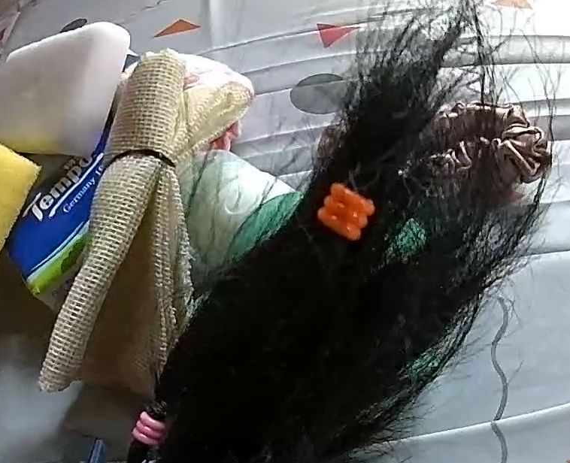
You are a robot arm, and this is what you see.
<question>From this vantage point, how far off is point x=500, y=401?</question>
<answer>11.5cm, roughly.</answer>
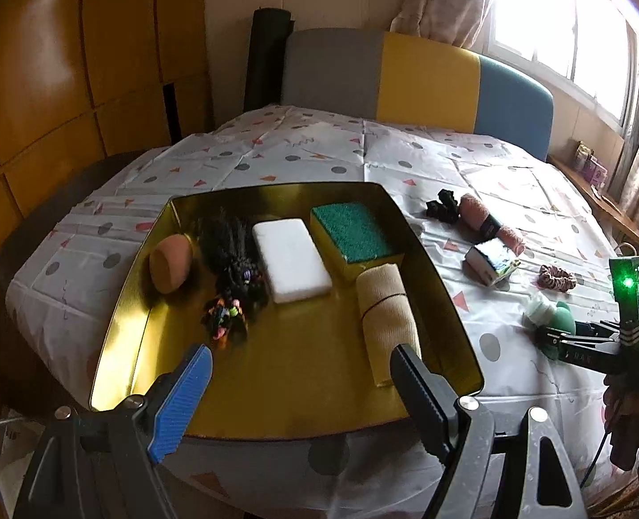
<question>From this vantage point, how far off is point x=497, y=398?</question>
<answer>18.7cm, roughly.</answer>
